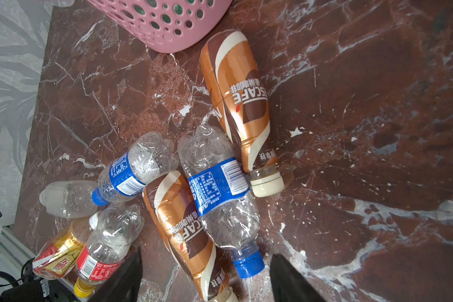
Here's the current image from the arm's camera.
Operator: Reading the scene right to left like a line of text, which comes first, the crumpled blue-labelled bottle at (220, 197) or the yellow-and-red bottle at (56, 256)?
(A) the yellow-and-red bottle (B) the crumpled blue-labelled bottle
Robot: B
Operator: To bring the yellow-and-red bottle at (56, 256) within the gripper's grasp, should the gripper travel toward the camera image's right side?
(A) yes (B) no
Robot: B
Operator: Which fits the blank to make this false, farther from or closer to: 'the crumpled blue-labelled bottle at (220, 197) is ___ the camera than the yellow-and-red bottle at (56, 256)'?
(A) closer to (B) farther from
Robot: B
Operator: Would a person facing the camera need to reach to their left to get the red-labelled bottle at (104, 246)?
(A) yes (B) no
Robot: B
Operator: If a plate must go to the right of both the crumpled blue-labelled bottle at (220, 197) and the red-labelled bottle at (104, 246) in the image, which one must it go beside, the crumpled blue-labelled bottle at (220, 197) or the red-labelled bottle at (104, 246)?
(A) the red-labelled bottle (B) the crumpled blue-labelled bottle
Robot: B
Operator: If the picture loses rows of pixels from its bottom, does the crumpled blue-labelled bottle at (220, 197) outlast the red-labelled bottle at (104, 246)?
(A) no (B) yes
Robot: B
